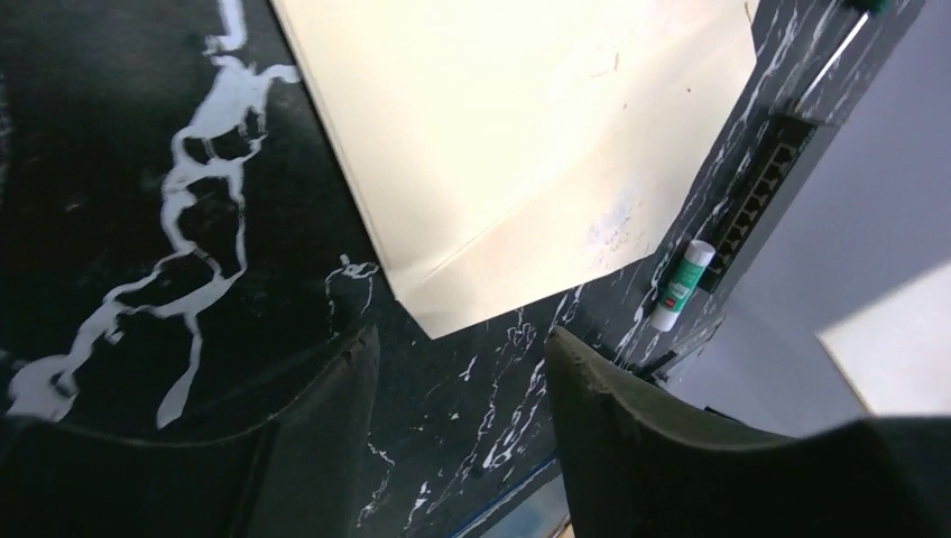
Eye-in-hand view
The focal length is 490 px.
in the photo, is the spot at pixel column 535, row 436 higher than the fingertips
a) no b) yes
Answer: a
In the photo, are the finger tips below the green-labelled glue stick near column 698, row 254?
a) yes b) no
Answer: a
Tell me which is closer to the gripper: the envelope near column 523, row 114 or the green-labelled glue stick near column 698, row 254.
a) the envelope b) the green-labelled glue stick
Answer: a
